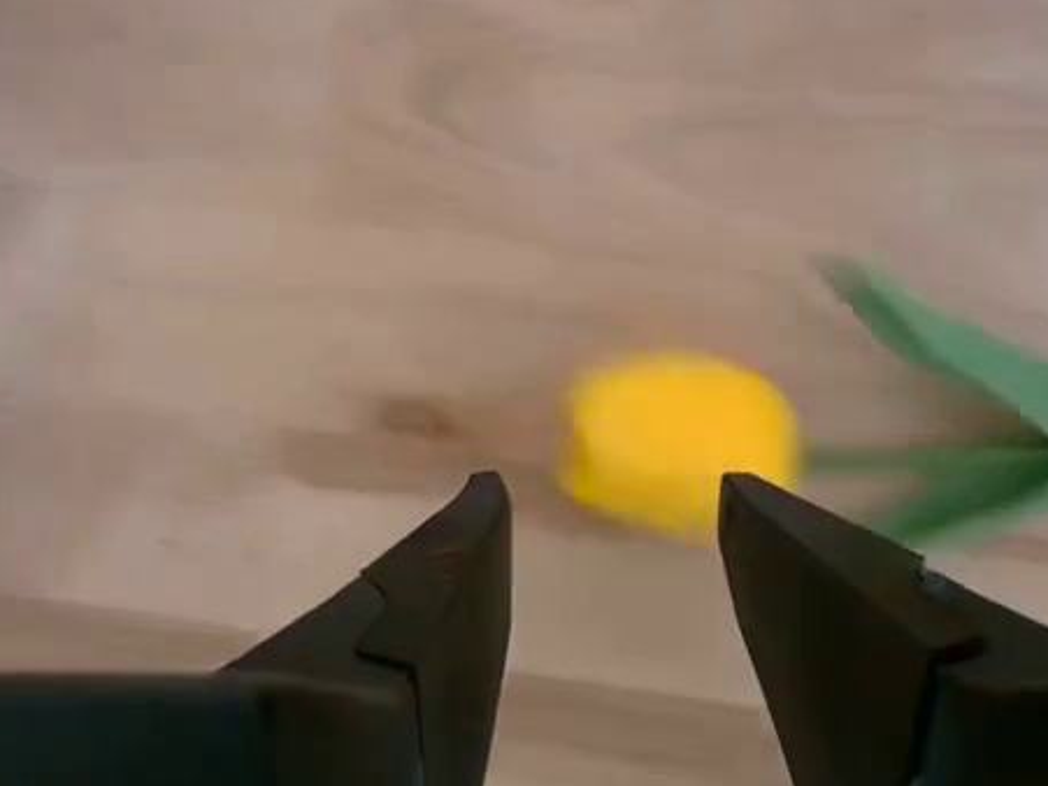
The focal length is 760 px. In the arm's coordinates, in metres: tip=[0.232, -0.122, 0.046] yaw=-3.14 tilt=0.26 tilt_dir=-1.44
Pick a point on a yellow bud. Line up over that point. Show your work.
Yellow bud: pixel (679, 438)
Where the gripper would land: (604, 471)
Error right in the image ≈ 0.013 m
Error up in the image ≈ 0.006 m
Image right, in the arm's axes = (cos(yaw), sin(yaw)) = (cos(-3.14), sin(-3.14)) = (-1.000, -0.002)
Image up, in the arm's axes = (-sin(yaw), cos(yaw)) = (0.002, -1.000)
Move = error right * image right + error up * image up = 0.013 * (-1.000, -0.002) + 0.006 * (0.002, -1.000) = (-0.013, -0.006) m
New position = tip + move = (0.232, -0.122) + (-0.013, -0.006) = (0.219, -0.128) m
Distance to move = sqrt((-0.013)^2 + (-0.006)^2) = 0.014 m
Lined up before moving (within 0.02 m)? 0.014 < 0.02, so yes
